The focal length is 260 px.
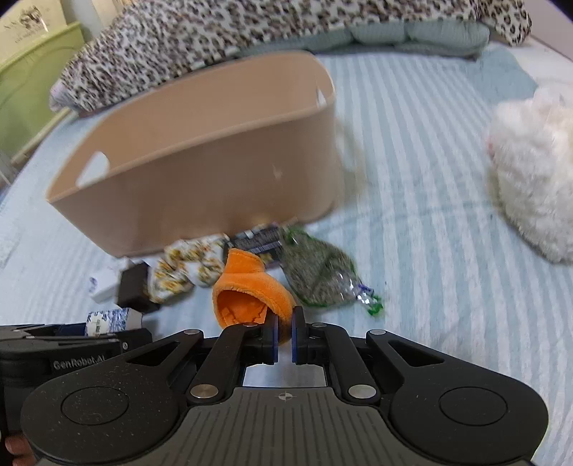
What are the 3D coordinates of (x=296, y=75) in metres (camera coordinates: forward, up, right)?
(0.274, 0.213, 0.015)

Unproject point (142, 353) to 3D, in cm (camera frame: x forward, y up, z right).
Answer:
(7.2, -3.2, -4.5)

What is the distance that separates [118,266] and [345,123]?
32.8 centimetres

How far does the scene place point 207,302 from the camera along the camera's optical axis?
21.9 centimetres

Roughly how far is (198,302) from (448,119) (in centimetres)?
39.3

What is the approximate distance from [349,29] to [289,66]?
42.0 centimetres

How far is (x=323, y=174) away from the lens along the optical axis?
20.3 centimetres

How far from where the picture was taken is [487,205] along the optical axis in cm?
21.0

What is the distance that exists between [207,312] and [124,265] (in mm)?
115

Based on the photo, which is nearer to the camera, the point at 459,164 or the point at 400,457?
the point at 400,457

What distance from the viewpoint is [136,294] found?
206mm

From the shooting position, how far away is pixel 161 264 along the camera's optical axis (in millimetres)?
227

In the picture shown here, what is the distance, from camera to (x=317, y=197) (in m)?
0.220

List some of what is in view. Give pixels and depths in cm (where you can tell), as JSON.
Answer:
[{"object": "green headboard", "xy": [29, 90]}, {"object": "basket", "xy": [200, 186], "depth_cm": 18.7}, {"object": "white fluffy toy", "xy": [534, 190]}, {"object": "leopard-print blanket", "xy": [215, 39], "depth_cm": 48.4}, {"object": "green clear bag", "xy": [322, 275]}, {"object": "dark printed packet", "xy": [258, 240], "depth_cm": 21.2}]

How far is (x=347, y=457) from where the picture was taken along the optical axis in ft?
0.124

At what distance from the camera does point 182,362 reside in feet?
0.232

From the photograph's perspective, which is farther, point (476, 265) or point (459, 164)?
point (459, 164)

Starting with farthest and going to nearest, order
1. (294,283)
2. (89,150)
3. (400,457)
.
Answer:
(89,150) > (294,283) > (400,457)
